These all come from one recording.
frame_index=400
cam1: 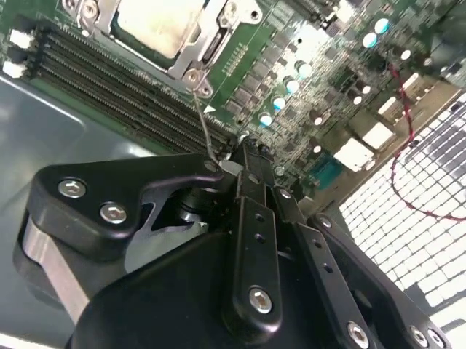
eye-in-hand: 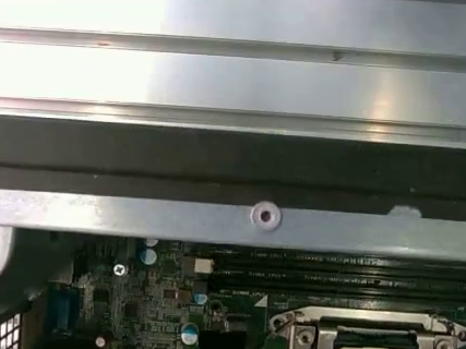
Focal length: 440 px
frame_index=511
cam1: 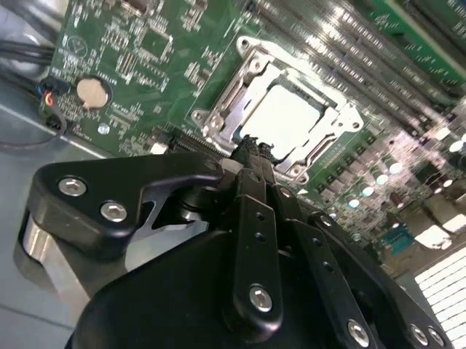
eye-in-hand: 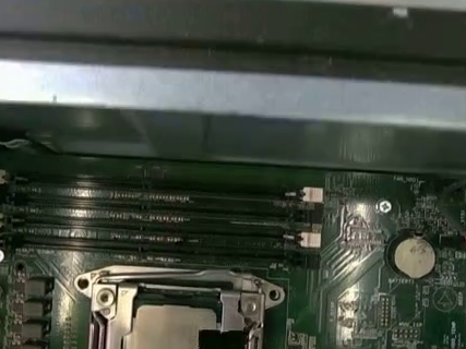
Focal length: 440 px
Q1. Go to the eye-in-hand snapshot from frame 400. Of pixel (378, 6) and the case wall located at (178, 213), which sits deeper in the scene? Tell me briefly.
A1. Looks like pixel (378, 6).

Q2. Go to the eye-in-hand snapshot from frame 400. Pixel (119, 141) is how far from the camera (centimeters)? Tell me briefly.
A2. That's 7.0 cm.

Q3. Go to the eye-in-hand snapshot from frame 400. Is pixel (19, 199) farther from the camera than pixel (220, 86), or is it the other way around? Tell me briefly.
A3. That's pixel (220, 86).

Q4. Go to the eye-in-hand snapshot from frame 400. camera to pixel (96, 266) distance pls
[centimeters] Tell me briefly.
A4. It's about 21.3 cm away.

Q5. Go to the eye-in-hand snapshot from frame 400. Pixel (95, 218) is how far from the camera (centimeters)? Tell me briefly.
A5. Depth: 7.0 cm.

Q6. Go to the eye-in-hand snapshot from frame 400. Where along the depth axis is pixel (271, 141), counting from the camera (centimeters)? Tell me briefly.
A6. It's about 7.2 cm away.

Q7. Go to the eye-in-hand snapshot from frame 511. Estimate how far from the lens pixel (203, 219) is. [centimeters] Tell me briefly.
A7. About 21.1 cm from the camera.

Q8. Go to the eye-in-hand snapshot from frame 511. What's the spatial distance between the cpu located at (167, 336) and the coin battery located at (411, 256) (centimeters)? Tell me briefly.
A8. That's roughly 12.3 cm.

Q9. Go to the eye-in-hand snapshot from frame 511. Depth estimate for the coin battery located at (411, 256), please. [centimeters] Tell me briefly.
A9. Somewhere near 21.4 cm.

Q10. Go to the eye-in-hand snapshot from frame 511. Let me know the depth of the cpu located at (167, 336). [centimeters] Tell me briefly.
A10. 20.0 cm.

